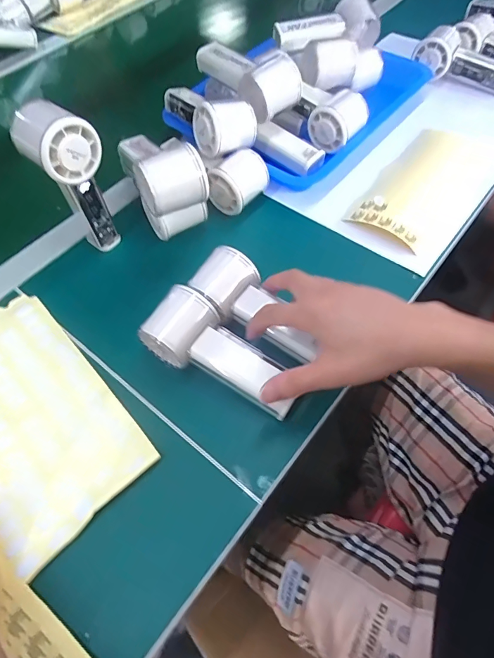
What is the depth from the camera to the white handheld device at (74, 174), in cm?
40.6
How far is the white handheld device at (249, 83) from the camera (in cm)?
49.6
